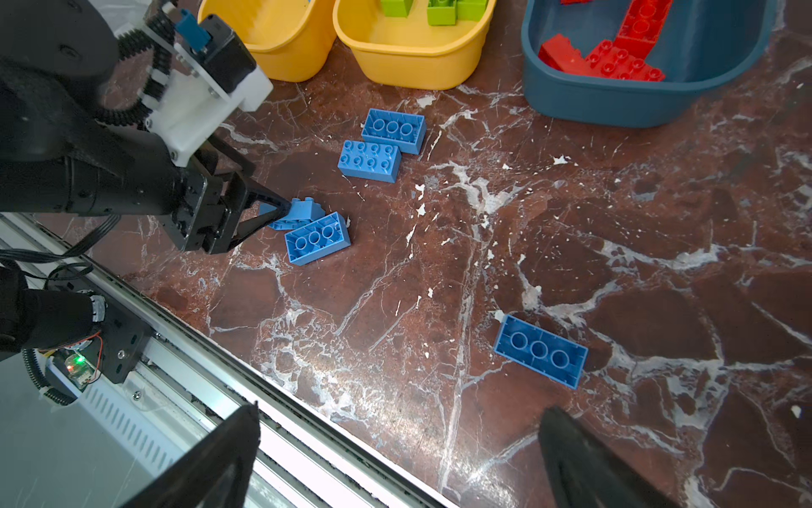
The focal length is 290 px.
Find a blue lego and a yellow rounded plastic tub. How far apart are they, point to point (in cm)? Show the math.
Blue lego: pixel (322, 237), depth ≈ 30.5 cm
Yellow rounded plastic tub: pixel (410, 53), depth ≈ 27.1 cm
Difference across the image ≈ 18.5 cm
Depth difference = 30.5 − 27.1 = 3.4 cm
Total distance = √(difference across the image² + depth difference²) = √(18.5² + 3.4²) = 18.8 cm
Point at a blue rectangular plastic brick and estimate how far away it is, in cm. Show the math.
Position in the image: (528, 344)
Opposite edges: (533, 369), (549, 332)
Apparent size = √((549 − 533)² + (369 − 332)²) = 40 px
Real size ≈ 3.2 cm
Distance from the camera = focal length × real size ÷ apparent size = 290 × 3.2 ÷ 40 = 23.2 cm
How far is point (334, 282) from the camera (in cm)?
31.1
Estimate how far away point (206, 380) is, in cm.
32.6
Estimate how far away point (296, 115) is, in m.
0.37
